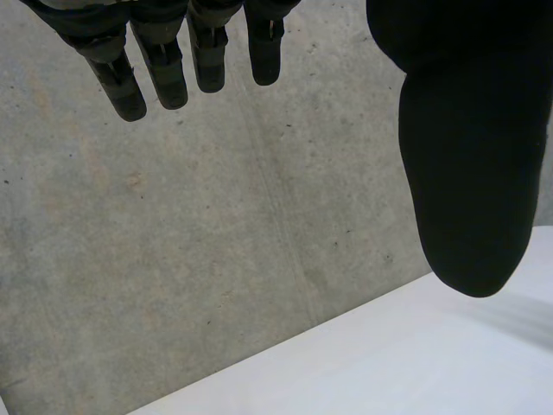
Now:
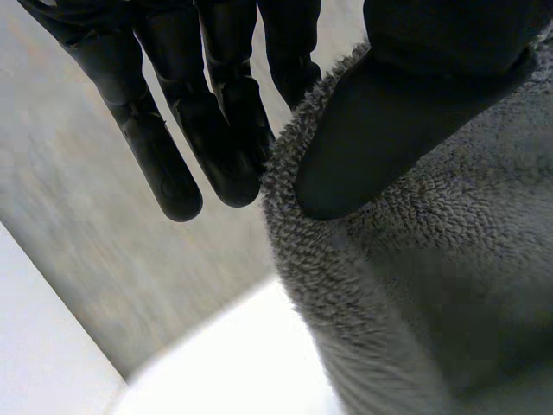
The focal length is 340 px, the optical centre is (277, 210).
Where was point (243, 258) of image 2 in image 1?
[196, 347]
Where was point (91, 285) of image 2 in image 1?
[25, 349]
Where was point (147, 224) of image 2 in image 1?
[107, 295]
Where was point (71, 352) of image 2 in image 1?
out of view
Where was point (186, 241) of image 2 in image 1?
[143, 320]
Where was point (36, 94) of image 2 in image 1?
[29, 141]
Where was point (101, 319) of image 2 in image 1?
[25, 388]
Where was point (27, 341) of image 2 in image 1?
out of view
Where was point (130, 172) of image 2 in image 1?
[105, 239]
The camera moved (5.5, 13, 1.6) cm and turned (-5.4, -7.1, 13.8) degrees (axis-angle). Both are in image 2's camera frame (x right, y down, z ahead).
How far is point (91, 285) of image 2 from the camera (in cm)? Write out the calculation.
In image 1: (25, 349)
Lens distortion: small
Without the rotation = (25, 349) rotated by (5.4, 7.1, -13.8) degrees = (124, 350)
Shift in y = 350 − 285 = 65 px
Pixels from centre = 350 − 210 = 140 px
Depth = (focal length × move down − pixels from centre × move ahead) / shift = (340 × 13 − 140 × 1.6) / 65 = (4420 − 224) / 65 = 4196 / 65 = 64.6 cm
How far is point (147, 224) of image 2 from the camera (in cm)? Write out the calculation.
In image 1: (107, 295)
Lens distortion: small
Without the rotation = (107, 295) rotated by (5.4, 7.1, -13.8) degrees = (179, 289)
Shift in y = 289 − 224 = 65 px
Pixels from centre = 289 − 210 = 79 px
Depth = (focal length × move down − pixels from centre × move ahead) / shift = (340 × 13 − 79 × 1.6) / 65 = (4420 − 126.4) / 65 = 4293.6 / 65 = 66.1 cm
